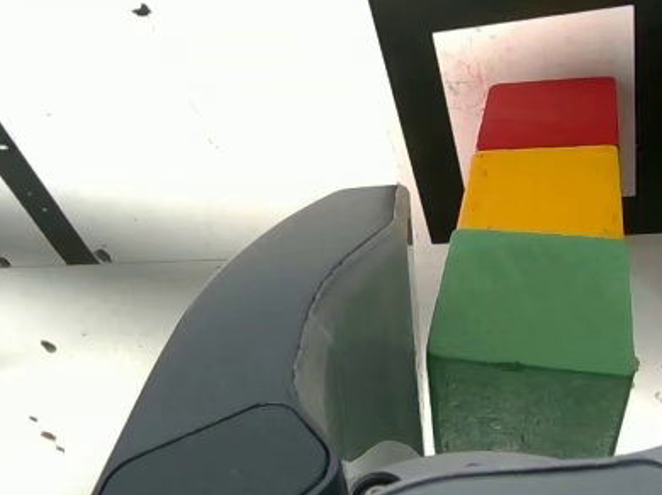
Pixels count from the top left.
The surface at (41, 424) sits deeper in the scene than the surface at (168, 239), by 0.17 m.
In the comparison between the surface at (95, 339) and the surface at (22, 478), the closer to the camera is the surface at (95, 339).
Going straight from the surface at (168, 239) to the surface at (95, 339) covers 0.11 m.
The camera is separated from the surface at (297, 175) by 0.27 m.
